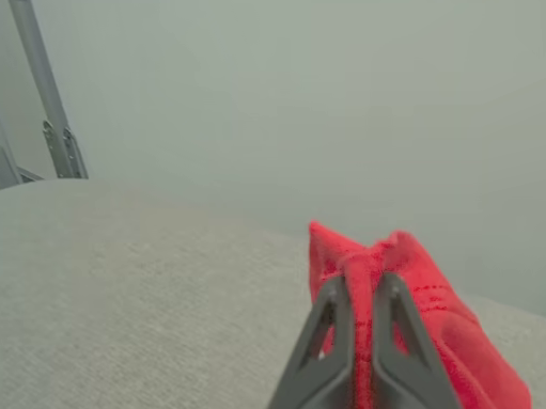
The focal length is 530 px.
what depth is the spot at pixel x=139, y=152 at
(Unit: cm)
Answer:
About 90.8cm from the camera.
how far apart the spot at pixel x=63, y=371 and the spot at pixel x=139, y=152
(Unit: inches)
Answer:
Looks like 25.1in.
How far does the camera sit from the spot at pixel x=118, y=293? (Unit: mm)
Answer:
The spot at pixel x=118, y=293 sits about 373mm away.
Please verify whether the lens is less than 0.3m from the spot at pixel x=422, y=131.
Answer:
no
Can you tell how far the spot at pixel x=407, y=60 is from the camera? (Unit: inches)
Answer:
It's 21.6in away.
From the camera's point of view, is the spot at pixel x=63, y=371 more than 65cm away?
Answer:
no
